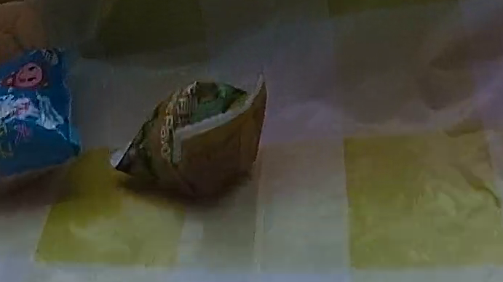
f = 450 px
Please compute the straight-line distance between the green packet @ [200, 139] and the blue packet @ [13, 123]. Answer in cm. The distance is about 7.5 centimeters.
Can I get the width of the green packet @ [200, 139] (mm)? Maybe 48 millimeters.
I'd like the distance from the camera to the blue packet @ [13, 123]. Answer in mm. 153 millimeters or so.
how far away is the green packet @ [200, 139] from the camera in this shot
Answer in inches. Estimated at 5.6 inches.
